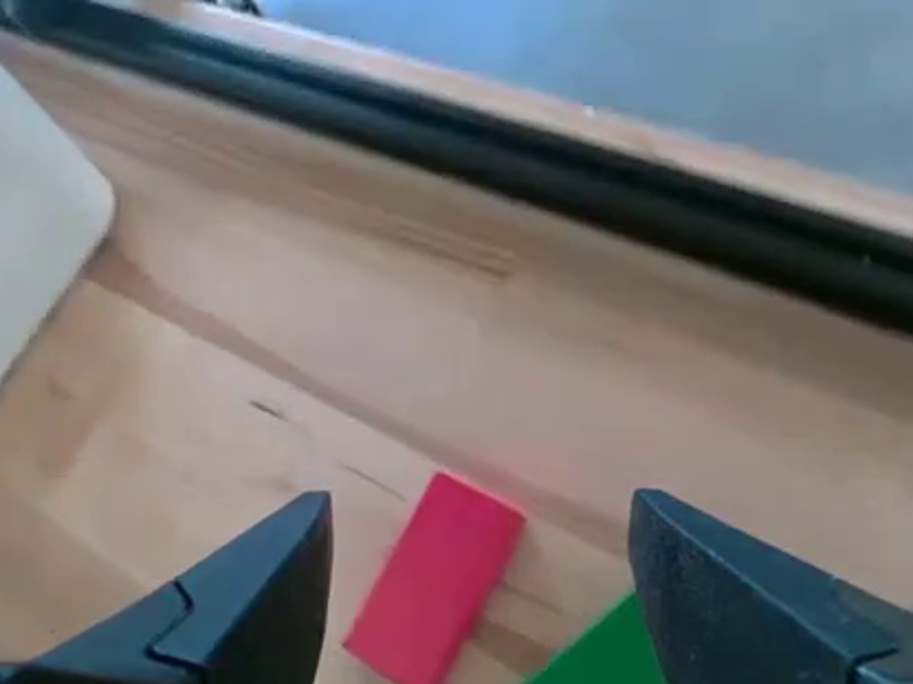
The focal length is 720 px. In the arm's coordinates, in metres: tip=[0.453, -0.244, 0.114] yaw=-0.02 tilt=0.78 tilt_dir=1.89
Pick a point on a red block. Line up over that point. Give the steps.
Red block: pixel (447, 559)
Going straight down, the gripper lands at: (580, 592)
Gap right in the image ≈ -0.037 m
Gap up in the image ≈ 0.009 m
Image right, in the arm's axes = (cos(yaw), sin(yaw)) = (cos(-0.02), sin(-0.02)) = (1.000, -0.020)
Image up, in the arm's axes = (-sin(yaw), cos(yaw)) = (0.020, 1.000)
Move = gap right × image right + gap up × image up = -0.037 × (1.000, -0.020) + 0.009 × (0.020, 1.000) = (-0.037, 0.010) m
Goal = tip + move = (0.453, -0.244) + (-0.037, 0.010) = (0.416, -0.234) m
Distance to move = √((-0.037)² + 0.010²) = 0.038 m
Already lined up (within 0.02 m)? 0.038 ≥ 0.02, so no
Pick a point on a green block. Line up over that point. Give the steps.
Green block: pixel (599, 682)
Going straight down, the gripper lands at: (580, 592)
Gap right in the image ≈ 0.004 m
Gap up in the image ≈ -0.025 m
Image right, in the arm's axes = (cos(yaw), sin(yaw)) = (cos(-0.02), sin(-0.02)) = (1.000, -0.020)
Image up, in the arm's axes = (-sin(yaw), cos(yaw)) = (0.020, 1.000)
Move = gap right × image right + gap up × image up = 0.004 × (1.000, -0.020) + (-0.025) × (0.020, 1.000) = (0.004, -0.025) m
Goal = tip + move = (0.453, -0.244) + (0.004, -0.025) = (0.457, -0.269) m
Distance to move = √(0.004² + (-0.025)²) = 0.025 m
Already lined up (within 0.02 m)? 0.025 ≥ 0.02, so no
